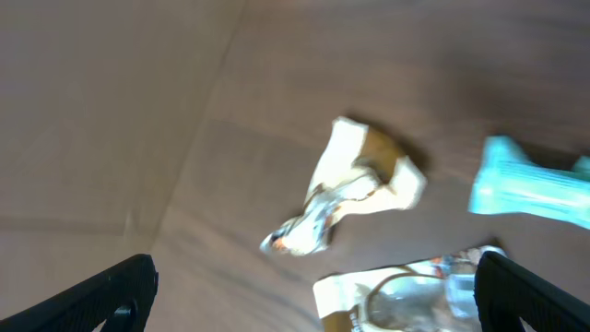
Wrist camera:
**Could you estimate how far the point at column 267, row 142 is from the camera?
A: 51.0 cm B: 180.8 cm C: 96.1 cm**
A

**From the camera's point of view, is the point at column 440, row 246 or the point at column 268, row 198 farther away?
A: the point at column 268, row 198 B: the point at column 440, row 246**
A

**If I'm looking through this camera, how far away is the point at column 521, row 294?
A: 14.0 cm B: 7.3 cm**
B

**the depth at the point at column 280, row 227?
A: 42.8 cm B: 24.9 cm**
A

